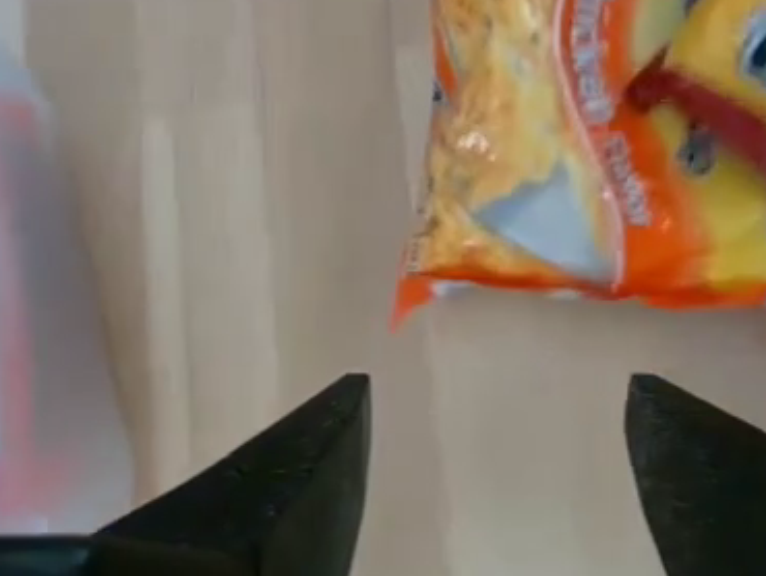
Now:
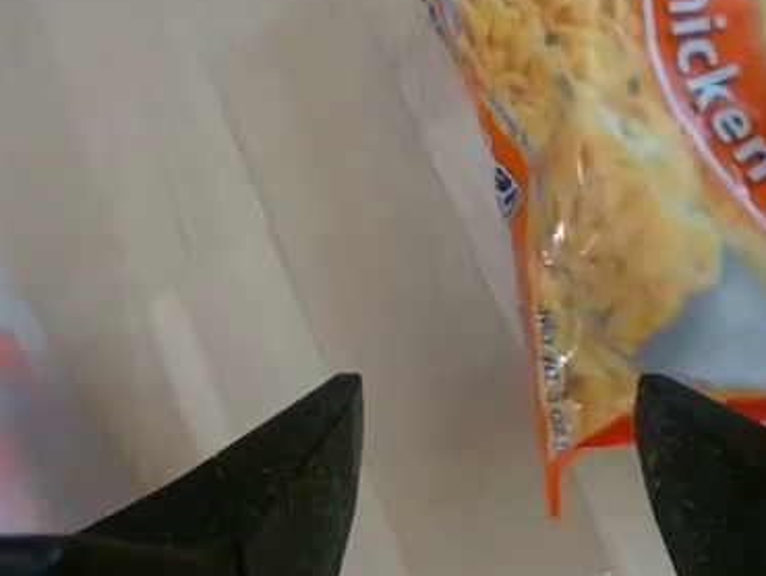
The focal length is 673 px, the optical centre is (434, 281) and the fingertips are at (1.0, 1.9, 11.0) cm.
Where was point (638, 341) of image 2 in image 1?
[481, 203]
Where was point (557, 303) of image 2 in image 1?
[440, 174]
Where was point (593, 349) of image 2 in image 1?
[452, 204]
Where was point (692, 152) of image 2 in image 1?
[559, 94]
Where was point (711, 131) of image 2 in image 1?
[576, 85]
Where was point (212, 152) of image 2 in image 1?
[232, 25]
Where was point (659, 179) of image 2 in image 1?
[530, 103]
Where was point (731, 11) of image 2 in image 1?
[615, 10]
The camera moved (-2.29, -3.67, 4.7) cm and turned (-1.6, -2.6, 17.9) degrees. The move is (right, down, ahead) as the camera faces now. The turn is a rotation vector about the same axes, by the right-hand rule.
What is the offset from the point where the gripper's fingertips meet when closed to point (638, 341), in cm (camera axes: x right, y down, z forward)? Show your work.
Match in image 1: (481, 203)
Lens distortion: small
Corrected for the turn = (481, 203) rotated by (1.6, 2.6, -17.9) degrees = (482, 168)
Parallax in y = 168 - 341 = -173 px
Pixels from centre = 168 - 281 = -113 px
Depth = (focal length · move down - pixels from centre · move ahead) / parallax = (673 · (-3.67) - (-113) · 4.7) / (-173) = (-2469.91 - (-531.1)) / (-173) = -1938.81 / (-173) = 11.2 cm
Right of the camera = (x - centre x) · depth / focal length = (638 - 434) · 11.2 / 673 = 3.4 cm
Down from the camera = (y - centre y) · depth / focal length = (341 - 281) · 11.2 / 673 = 1.0 cm
From the fingertips = (right, down, depth) - fingertips = (3.4, 1.0, 11.2) - (1.0, 1.9, 11.0) = (2.4, -0.9, 0.2) cm
If I closed now, would that point be between the fingertips? maybe
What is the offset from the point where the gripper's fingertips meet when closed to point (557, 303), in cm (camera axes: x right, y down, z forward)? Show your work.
Match in image 1: (440, 174)
Lens distortion: small
Corrected for the turn = (440, 174) rotated by (1.6, 2.6, -17.9) degrees = (434, 154)
Parallax in y = 154 - 303 = -149 px
Pixels from centre = 154 - 281 = -127 px
Depth = (focal length · move down - pixels from centre · move ahead) / parallax = (673 · (-3.67) - (-127) · 4.7) / (-149) = (-2469.91 - (-596.9)) / (-149) = -1873.01 / (-149) = 12.6 cm
Right of the camera = (x - centre x) · depth / focal length = (557 - 434) · 12.6 / 673 = 2.3 cm
Down from the camera = (y - centre y) · depth / focal length = (303 - 281) · 12.6 / 673 = 0.4 cm
From the fingertips = (right, down, depth) - fingertips = (2.3, 0.4, 12.6) - (1.0, 1.9, 11.0) = (1.3, -1.5, 1.6) cm
If I closed now, would that point be between the fingertips? no
